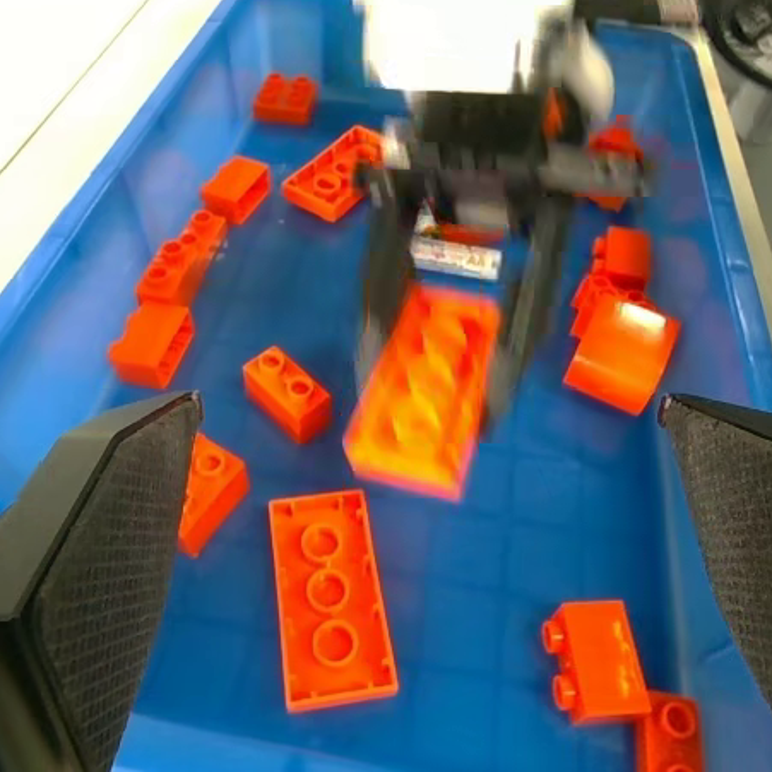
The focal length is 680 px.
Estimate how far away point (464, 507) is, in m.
0.226
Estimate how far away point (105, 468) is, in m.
0.071
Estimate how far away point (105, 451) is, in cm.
7.3
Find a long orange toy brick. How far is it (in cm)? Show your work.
Location: (332, 627)
Edges: (309, 496), (344, 703)
Span in pixels = √((344 − 309)² + (703 − 496)²) = 210 px
Real span ≈ 6.0 cm
Distance from the camera = focal length × real span ÷ span in pixels = 680 × 6.0 ÷ 210 = 19.4 cm
